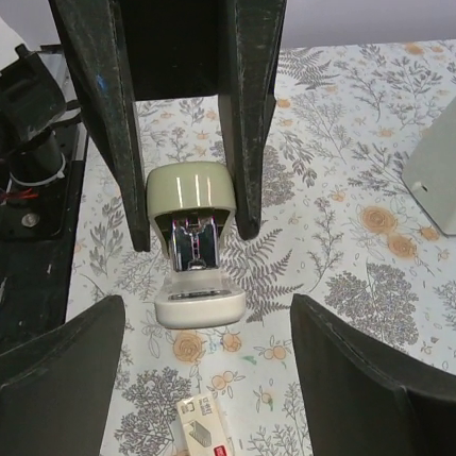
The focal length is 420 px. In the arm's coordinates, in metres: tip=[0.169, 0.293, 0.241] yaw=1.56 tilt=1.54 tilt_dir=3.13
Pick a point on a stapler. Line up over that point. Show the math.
Stapler: pixel (189, 195)
Going straight down, the gripper lands at: (206, 303)
Offset right in the image ~ -0.004 m
Offset up in the image ~ 0.012 m
Image right, in the arm's axes = (cos(yaw), sin(yaw)) = (cos(1.56), sin(1.56)) = (0.011, 1.000)
Image up, in the arm's axes = (-sin(yaw), cos(yaw)) = (-1.000, 0.011)
Move = offset right * image right + offset up * image up = -0.004 * (0.011, 1.000) + 0.012 * (-1.000, 0.011) = (-0.012, -0.004) m
New position = tip + move = (0.169, 0.293) + (-0.012, -0.004) = (0.157, 0.289) m
Distance to move = sqrt((-0.012)**2 + (-0.004)**2) = 0.013 m
Lined up to begin with (within 0.02 m)? 0.013 < 0.02, so yes
